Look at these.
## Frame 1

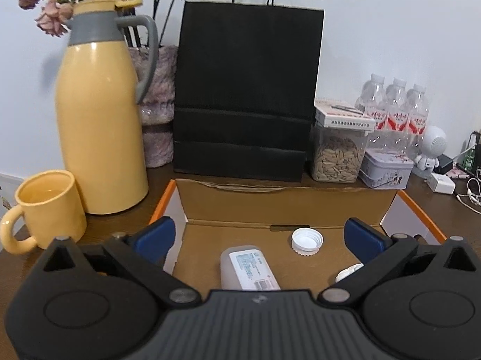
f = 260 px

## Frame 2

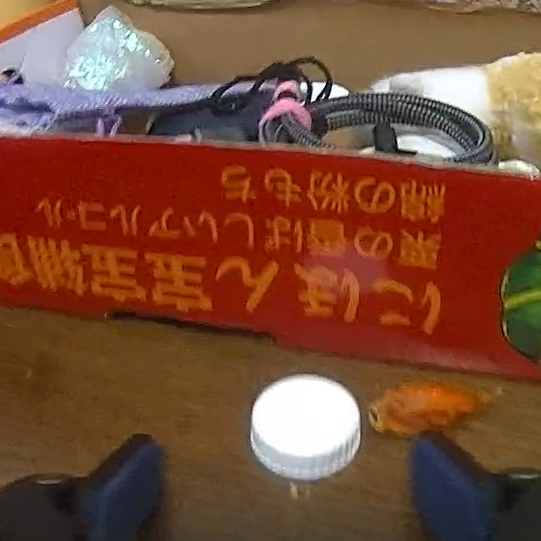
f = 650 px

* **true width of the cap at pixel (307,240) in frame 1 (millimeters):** 43
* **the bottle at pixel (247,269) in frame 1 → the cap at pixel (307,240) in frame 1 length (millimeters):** 135
